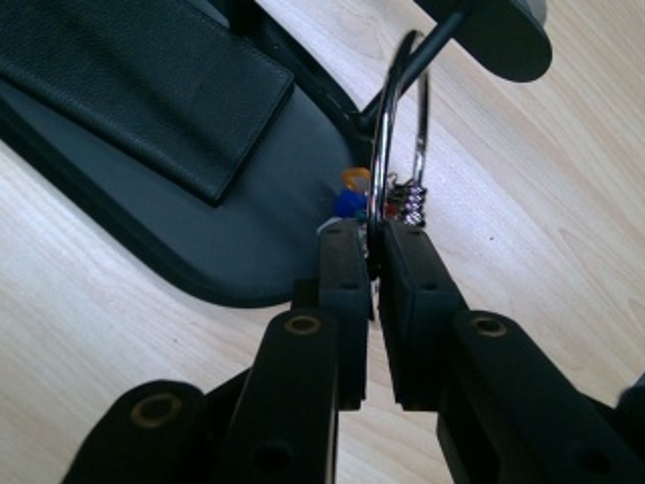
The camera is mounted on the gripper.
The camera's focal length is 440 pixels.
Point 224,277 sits 28.7 centimetres from the camera.
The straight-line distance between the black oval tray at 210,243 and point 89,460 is 24.2 centimetres.
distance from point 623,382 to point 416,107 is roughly 25.4 centimetres
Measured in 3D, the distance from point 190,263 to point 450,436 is 23.8 centimetres.
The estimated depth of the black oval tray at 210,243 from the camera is 28.4 centimetres.
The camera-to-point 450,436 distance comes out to 7.3 centimetres.
